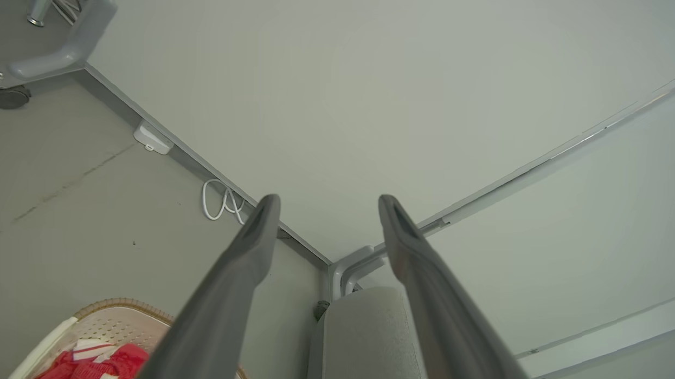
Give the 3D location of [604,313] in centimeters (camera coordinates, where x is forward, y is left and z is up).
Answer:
(119.3, -125.8, -58.7)

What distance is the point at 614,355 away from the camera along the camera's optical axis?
1066 millimetres

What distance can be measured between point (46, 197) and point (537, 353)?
191.8 cm

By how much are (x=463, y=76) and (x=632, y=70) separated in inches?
16.96

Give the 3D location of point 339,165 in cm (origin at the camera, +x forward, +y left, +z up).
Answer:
(76.7, -0.7, 7.0)

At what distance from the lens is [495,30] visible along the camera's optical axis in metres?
0.57

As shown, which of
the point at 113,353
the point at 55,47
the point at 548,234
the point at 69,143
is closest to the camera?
the point at 113,353

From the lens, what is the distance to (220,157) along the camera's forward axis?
749 mm

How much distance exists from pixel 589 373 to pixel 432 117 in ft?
4.47

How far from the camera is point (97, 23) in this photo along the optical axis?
551 mm

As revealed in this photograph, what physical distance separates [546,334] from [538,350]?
0.320 feet

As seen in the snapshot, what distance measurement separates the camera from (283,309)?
2.625ft

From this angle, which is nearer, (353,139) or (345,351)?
(345,351)

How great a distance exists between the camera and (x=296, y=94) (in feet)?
2.14

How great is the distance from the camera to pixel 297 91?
0.65m

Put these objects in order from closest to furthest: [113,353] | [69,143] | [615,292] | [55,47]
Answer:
[113,353] < [69,143] < [55,47] < [615,292]

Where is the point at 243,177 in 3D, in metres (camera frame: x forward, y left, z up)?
(0.788, 0.278, 0.037)

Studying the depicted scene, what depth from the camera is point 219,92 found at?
646 millimetres

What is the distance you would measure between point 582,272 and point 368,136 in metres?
1.06

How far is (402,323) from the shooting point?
2.007 feet

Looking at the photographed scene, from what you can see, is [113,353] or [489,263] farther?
[489,263]

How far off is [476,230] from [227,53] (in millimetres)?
919

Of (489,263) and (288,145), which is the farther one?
(489,263)
